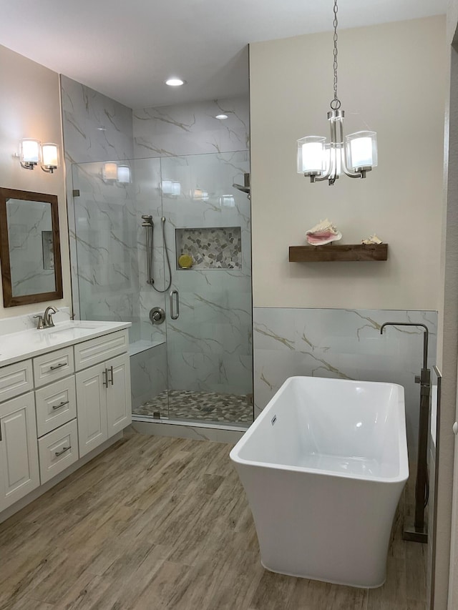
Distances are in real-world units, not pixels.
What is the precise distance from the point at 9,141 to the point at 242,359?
2.30 meters

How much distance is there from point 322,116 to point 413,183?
0.77 meters

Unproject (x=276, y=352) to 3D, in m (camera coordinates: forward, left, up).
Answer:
(3.70, -0.35, -0.35)

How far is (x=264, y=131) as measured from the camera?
3576mm

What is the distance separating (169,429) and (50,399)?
1.26 metres

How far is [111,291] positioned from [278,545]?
107 inches

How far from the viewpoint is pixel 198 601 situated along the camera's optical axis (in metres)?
2.15

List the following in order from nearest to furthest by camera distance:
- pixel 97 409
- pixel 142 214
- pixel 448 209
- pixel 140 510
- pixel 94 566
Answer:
pixel 448 209
pixel 94 566
pixel 140 510
pixel 97 409
pixel 142 214

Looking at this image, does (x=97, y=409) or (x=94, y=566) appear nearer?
(x=94, y=566)

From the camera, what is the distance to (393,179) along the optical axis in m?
3.32

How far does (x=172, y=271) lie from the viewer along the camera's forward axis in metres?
4.12

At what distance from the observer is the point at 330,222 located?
3453 millimetres

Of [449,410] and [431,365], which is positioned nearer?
[449,410]

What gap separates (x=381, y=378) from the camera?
3504 millimetres

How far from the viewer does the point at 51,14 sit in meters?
2.93

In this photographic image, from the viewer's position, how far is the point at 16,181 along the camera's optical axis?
3506mm

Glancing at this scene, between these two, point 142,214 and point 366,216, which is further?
point 142,214

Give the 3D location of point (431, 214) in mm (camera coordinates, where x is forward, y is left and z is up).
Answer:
(3279, -1328, 595)

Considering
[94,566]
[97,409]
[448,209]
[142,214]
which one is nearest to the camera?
[448,209]

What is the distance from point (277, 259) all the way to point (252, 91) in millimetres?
1211

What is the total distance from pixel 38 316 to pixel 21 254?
48cm

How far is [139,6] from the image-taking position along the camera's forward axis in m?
2.85

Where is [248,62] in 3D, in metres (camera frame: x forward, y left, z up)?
(3.66, -0.14, 1.77)
